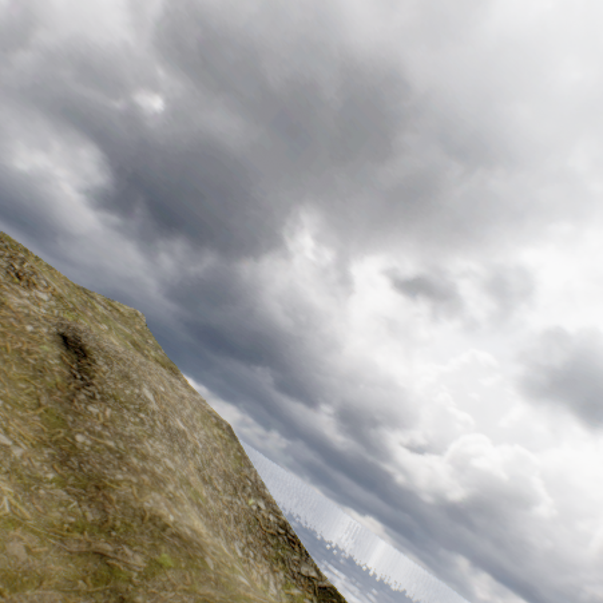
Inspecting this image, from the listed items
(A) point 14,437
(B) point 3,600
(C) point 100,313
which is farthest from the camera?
(C) point 100,313

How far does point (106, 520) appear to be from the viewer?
20264mm

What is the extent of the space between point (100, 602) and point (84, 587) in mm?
897

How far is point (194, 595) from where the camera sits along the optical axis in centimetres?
1814

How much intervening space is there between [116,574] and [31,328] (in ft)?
72.8

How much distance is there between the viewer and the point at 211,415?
52881 millimetres

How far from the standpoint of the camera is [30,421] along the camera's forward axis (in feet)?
77.8

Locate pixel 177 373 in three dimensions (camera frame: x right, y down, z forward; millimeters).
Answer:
(-18053, 10907, 61654)

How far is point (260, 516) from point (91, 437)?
75.0ft

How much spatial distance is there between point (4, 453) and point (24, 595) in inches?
307

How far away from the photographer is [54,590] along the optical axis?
14.9m

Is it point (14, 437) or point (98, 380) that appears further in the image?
point (98, 380)

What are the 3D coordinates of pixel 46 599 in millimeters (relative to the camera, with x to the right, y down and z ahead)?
(-9009, 10584, 14386)

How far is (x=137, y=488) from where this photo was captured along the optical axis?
78.1ft

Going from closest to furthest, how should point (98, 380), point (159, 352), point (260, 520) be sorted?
1. point (98, 380)
2. point (260, 520)
3. point (159, 352)

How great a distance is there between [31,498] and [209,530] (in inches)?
564

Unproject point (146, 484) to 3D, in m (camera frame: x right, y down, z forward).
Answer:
(-9.35, 11.18, 25.05)

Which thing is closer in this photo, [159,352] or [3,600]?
[3,600]

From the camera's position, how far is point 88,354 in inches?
1395

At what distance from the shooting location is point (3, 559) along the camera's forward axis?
47.9ft

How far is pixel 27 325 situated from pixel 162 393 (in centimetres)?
1247

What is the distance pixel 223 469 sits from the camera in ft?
139

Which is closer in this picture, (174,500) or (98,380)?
(174,500)
